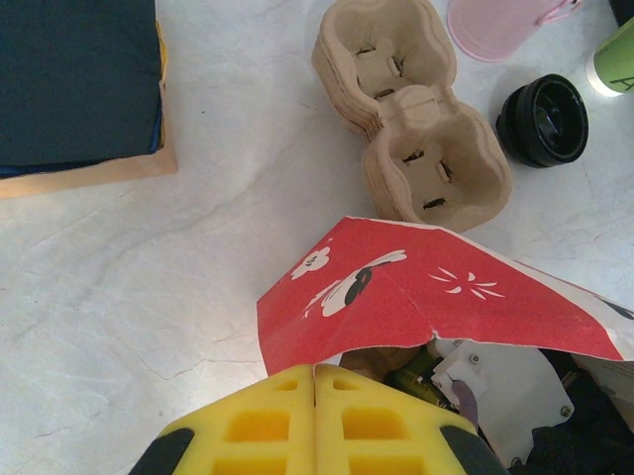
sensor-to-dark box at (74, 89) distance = 12.2 inches
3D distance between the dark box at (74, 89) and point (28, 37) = 2.3 inches
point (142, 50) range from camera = 12.6 inches
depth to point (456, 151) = 13.4 inches
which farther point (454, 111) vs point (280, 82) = point (280, 82)
